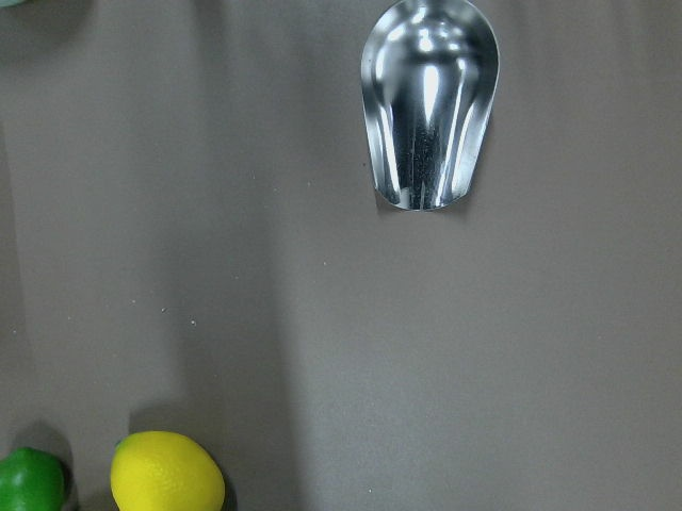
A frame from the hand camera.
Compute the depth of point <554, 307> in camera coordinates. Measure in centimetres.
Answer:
It's 37.8 cm away.
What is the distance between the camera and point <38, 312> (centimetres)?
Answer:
39.9 cm or so.
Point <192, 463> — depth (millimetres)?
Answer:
Point <192, 463> sits about 353 mm away.
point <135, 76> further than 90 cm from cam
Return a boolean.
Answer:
False
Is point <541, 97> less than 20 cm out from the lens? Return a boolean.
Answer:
False
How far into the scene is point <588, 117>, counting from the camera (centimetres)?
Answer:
Its depth is about 37.4 cm.
